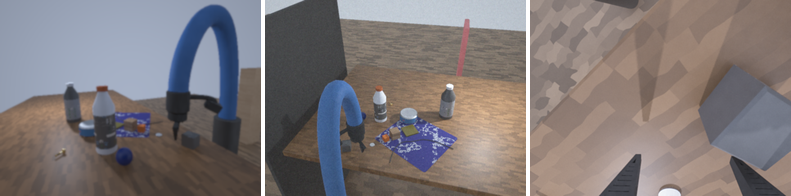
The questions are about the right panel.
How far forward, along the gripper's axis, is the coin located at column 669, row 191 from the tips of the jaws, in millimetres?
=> ~10mm.
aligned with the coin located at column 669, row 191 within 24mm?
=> No.
